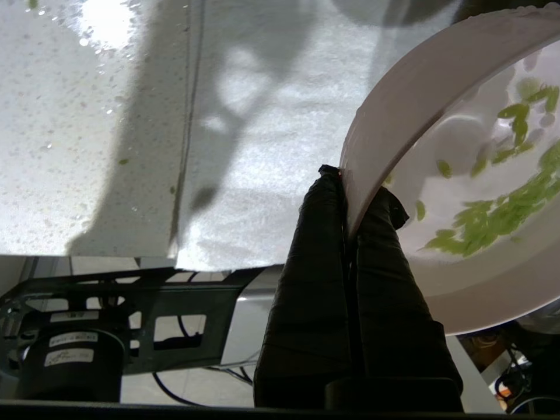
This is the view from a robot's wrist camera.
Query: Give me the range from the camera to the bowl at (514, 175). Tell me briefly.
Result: About 162 millimeters.
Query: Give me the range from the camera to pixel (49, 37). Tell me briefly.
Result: About 264 millimeters.
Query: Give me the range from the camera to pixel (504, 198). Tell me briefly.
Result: About 168 millimeters.
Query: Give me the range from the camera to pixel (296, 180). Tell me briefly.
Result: About 402 millimeters.
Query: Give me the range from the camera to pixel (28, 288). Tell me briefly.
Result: About 375 millimeters.
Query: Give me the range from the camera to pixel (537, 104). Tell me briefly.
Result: About 143 millimeters.
